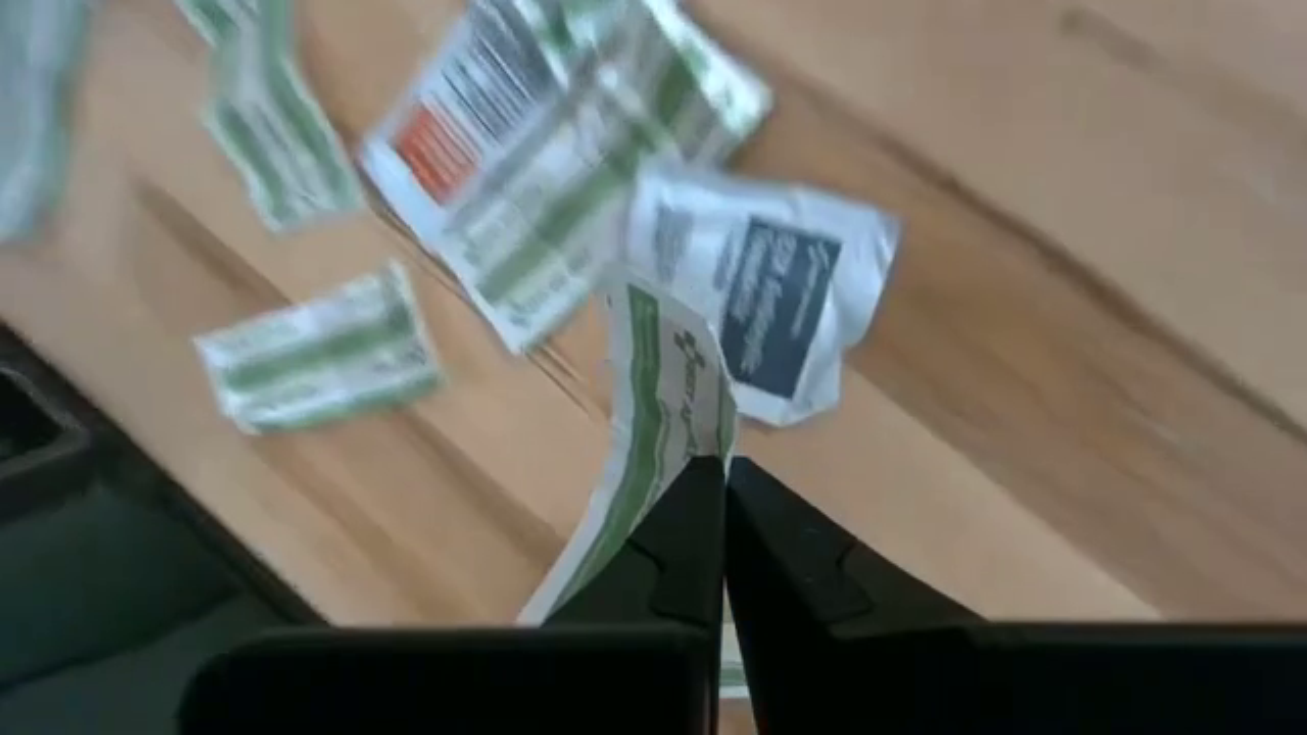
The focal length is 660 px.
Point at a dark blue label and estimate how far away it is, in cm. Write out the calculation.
Location: (787, 290)
Opposite edges: (750, 386), (795, 230)
Apparent size = sqrt((795 - 750)**2 + (386 - 230)**2) = 162 px
True size ~ 3.5 cm
Depth = focal length * true size / apparent size = 660 * 3.5 / 162 = 14.3 cm
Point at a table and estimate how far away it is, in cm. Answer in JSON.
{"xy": [1062, 268], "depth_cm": 12.1}
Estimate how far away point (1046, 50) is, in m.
0.114
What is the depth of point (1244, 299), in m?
0.113
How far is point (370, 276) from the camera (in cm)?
17.6
